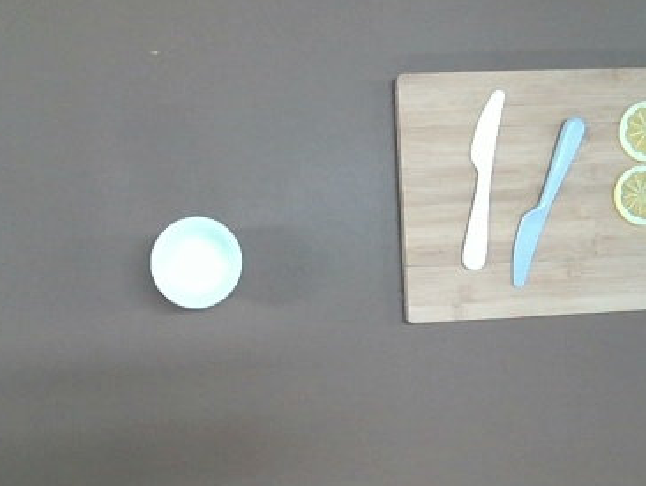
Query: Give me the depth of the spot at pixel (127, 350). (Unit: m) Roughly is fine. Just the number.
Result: 0.65
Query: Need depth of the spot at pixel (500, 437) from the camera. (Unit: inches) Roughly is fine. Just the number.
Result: 26
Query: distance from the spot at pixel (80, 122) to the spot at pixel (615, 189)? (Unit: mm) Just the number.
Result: 521
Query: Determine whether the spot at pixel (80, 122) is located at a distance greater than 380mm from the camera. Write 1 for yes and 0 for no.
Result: 1
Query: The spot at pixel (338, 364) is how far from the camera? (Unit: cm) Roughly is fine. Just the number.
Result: 66
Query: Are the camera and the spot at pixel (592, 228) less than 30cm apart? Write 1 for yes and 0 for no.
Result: 0
